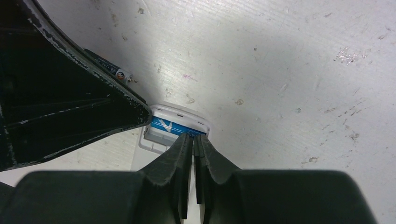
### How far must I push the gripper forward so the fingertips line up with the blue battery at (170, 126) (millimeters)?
7 millimeters

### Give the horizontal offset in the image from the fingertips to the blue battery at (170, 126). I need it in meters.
Left: 0.017 meters

